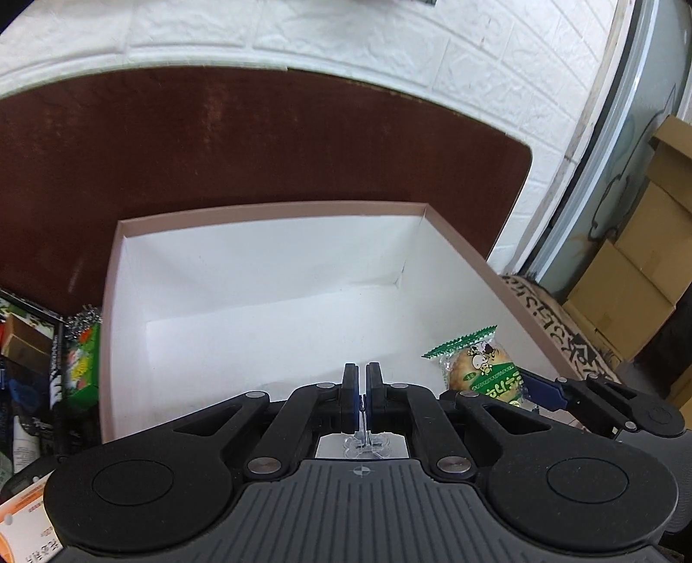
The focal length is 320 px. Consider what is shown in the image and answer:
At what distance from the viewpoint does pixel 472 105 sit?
334 mm

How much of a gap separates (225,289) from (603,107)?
2.528ft

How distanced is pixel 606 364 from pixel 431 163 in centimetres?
44.8

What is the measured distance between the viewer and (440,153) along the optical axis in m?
0.311

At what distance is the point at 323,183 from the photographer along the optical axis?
0.275m

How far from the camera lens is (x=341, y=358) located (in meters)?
0.309

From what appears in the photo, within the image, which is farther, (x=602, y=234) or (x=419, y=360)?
(x=602, y=234)

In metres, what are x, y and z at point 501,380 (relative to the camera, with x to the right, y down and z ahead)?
(0.083, 0.051, 0.172)

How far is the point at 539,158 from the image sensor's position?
1.550ft

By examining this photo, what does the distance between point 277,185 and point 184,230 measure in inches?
3.37

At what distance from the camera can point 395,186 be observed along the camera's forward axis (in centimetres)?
31.4

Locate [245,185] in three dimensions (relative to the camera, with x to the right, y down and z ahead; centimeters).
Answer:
(-9.2, -8.8, 24.0)

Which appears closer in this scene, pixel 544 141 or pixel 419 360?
pixel 419 360

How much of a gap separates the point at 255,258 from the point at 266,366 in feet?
0.320

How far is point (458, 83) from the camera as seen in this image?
303 mm

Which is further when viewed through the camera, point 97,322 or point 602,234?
point 602,234

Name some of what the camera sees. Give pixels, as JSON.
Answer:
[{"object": "clear adhesive hook", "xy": [365, 445]}]

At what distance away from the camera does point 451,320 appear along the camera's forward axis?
1.083 feet
